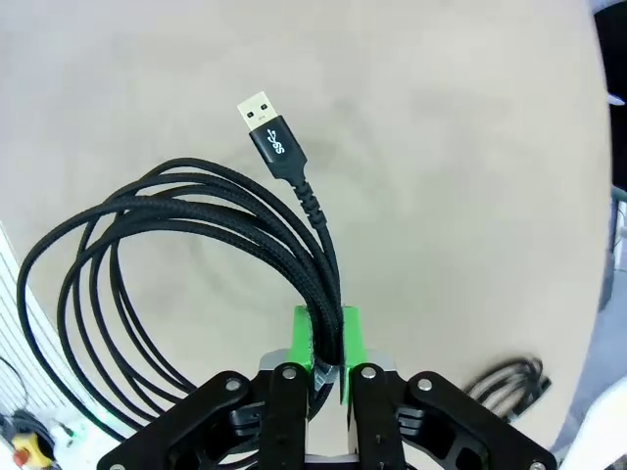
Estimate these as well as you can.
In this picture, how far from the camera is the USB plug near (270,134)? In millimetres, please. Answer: The depth is 124 millimetres.
